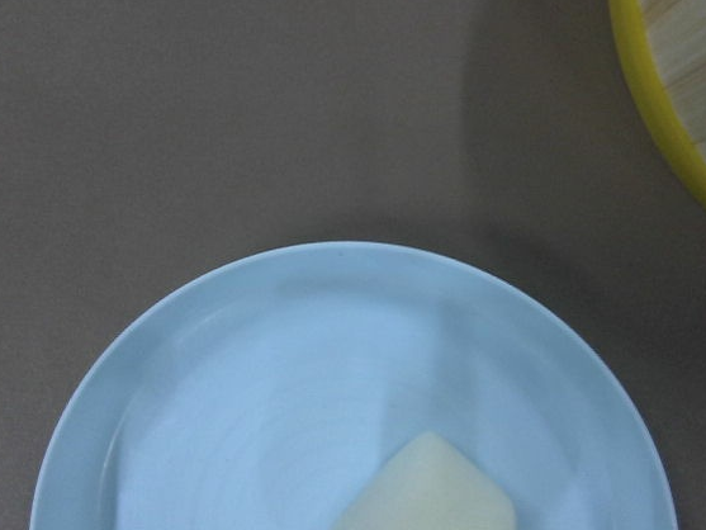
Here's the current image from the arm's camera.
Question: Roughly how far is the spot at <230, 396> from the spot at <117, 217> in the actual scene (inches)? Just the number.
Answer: 2.7

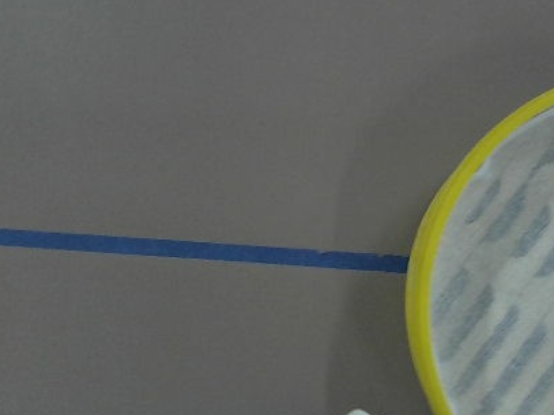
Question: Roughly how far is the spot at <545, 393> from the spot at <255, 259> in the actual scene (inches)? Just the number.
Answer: 6.8

